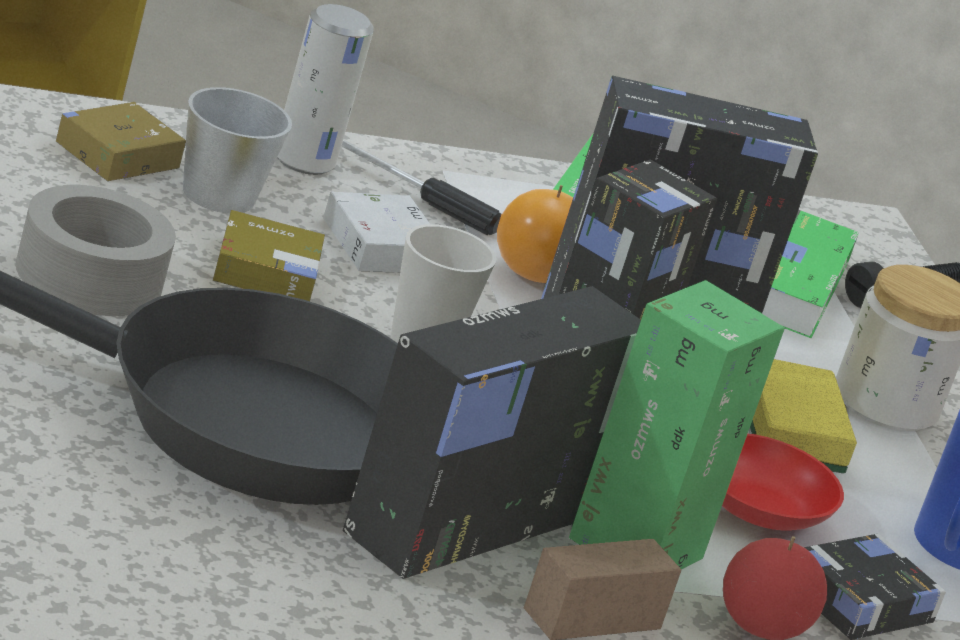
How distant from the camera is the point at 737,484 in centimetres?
256.7

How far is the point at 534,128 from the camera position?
17.356 feet

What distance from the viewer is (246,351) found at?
253.9 cm

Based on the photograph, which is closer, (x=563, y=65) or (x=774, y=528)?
(x=774, y=528)

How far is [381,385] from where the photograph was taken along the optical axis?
8.279 feet

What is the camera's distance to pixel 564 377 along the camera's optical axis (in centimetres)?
234.9

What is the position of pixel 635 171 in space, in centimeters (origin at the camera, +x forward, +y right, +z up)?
(253.1, 11.4, 10.9)

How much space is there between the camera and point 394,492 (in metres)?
2.327

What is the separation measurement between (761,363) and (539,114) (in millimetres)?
2941

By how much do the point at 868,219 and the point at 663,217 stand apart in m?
0.621

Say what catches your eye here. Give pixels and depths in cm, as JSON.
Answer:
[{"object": "screwdriver", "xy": [443, 196], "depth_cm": 283.1}]

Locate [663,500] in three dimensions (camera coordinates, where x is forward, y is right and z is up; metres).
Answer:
(2.383, 0.127, -0.124)

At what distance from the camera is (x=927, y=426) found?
272.5 centimetres

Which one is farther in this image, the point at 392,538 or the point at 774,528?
the point at 774,528

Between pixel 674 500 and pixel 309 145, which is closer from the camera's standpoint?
pixel 674 500

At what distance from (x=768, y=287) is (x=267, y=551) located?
0.519 m

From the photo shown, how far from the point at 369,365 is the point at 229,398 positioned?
115mm

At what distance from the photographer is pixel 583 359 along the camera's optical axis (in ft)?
7.726
